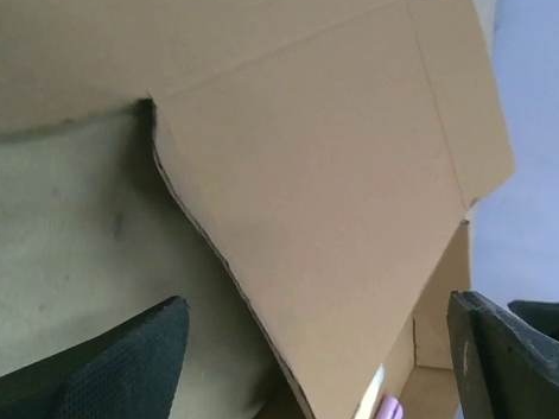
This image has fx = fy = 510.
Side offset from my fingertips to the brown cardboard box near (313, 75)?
left 0.012 meters
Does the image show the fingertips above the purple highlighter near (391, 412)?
yes
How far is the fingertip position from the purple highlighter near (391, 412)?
0.343 meters
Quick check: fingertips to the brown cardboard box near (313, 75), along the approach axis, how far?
0.155 meters
